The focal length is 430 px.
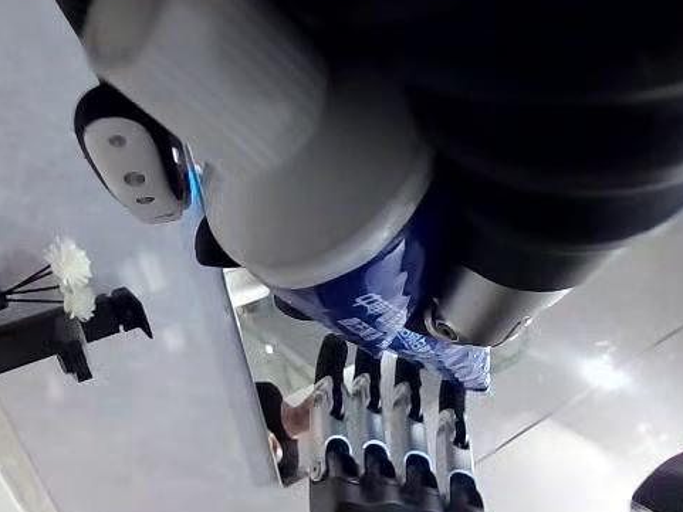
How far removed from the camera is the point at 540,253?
74 mm

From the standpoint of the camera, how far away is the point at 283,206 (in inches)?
2.93

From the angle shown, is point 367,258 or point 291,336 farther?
point 291,336

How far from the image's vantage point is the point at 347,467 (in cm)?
15.3

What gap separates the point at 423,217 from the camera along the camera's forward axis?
0.251ft

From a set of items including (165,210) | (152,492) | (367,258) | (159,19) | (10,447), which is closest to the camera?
(159,19)

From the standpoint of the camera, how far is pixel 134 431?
512 millimetres

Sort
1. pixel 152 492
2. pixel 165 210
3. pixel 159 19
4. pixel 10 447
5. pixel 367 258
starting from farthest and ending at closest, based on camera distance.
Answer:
pixel 152 492, pixel 10 447, pixel 165 210, pixel 367 258, pixel 159 19

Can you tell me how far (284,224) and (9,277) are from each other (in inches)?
19.37

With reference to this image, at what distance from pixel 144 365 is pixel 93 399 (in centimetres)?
6.4

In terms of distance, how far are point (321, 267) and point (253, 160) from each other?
22 mm

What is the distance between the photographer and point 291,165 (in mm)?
72

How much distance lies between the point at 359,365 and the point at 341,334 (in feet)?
0.38

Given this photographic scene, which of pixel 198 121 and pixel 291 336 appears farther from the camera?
pixel 291 336

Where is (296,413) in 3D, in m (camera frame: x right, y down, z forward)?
(-0.070, 0.242, 0.649)

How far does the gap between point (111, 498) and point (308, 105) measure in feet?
1.97

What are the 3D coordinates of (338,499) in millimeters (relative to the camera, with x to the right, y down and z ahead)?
(-1, 84, 145)

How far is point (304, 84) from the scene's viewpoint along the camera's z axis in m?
0.06

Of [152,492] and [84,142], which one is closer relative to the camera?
[84,142]

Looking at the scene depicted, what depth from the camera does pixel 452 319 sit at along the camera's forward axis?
0.320 ft

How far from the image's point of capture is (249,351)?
0.59m

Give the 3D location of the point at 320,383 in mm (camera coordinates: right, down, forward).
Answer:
(-9, 56, 187)
